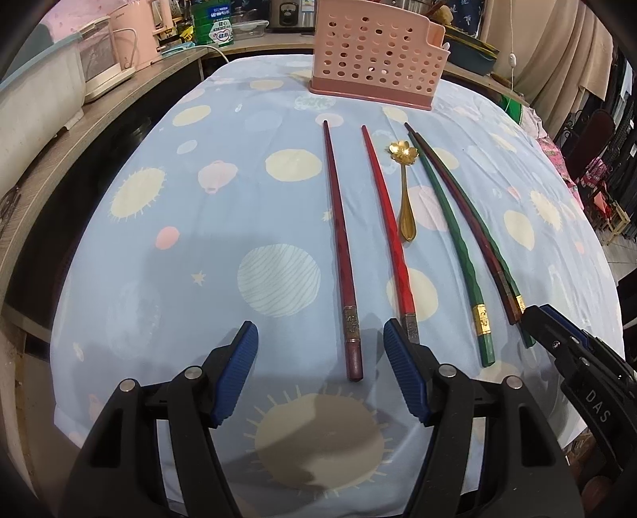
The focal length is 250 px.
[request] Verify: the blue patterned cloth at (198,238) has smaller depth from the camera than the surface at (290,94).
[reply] yes
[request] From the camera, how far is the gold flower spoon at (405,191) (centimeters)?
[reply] 18.5
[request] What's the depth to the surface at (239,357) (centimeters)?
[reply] 9.2
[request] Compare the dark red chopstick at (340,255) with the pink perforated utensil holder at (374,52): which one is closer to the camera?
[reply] dark red chopstick
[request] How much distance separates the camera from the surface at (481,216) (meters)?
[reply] 0.179
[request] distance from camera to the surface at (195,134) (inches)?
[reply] 8.5
